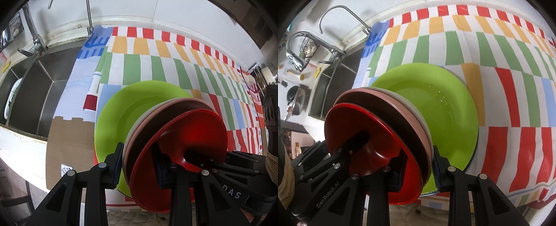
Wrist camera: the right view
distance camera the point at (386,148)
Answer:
0.14 m
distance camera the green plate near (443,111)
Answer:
0.15 m
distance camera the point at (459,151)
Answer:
0.13 m
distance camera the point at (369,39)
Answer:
0.28 m
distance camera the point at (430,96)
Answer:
0.16 m
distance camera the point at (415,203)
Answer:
0.15 m
